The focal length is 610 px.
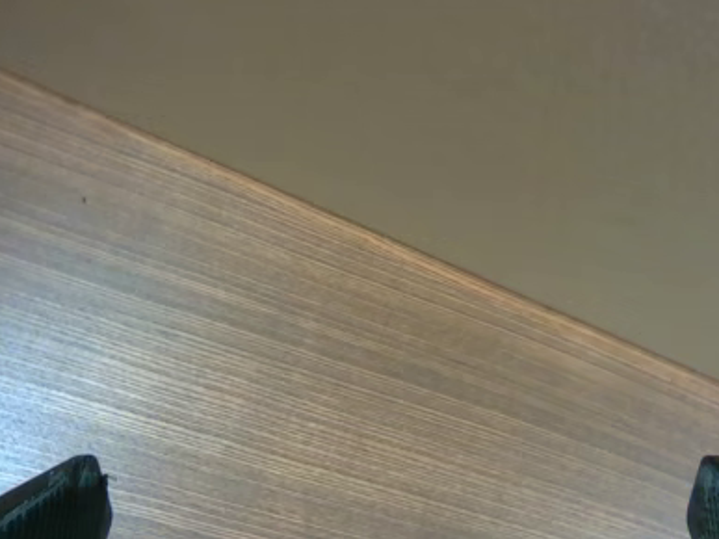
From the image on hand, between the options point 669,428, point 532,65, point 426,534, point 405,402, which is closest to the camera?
point 532,65

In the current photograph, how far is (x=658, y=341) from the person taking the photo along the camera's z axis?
1.564 ft

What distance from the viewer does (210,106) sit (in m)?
0.408

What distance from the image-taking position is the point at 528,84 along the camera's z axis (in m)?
0.307

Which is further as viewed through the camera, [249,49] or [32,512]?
[249,49]

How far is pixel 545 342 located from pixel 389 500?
0.178 meters

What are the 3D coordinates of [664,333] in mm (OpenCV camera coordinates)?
(245, 51, 466)

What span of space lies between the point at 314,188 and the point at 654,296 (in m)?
0.262

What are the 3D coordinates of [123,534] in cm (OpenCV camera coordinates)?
(-13.4, 15.1, 35.0)

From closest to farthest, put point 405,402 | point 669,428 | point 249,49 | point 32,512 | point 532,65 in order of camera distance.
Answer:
point 32,512 < point 532,65 < point 249,49 < point 405,402 < point 669,428

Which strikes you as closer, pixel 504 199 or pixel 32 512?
pixel 32 512

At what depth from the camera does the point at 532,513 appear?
1.354 feet

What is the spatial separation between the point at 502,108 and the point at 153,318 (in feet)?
0.844

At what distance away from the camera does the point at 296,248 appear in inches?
17.83

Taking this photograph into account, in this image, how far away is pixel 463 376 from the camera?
44.4 centimetres

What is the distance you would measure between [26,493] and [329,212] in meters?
0.398

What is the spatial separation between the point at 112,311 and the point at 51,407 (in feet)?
0.223

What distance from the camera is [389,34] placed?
12.18 inches

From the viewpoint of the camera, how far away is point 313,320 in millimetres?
432

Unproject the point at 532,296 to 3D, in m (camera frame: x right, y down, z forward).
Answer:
(0.140, 0.022, 0.480)

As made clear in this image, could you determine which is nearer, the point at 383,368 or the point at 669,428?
the point at 383,368

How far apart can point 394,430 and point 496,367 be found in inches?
3.81

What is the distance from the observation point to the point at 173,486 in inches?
14.45
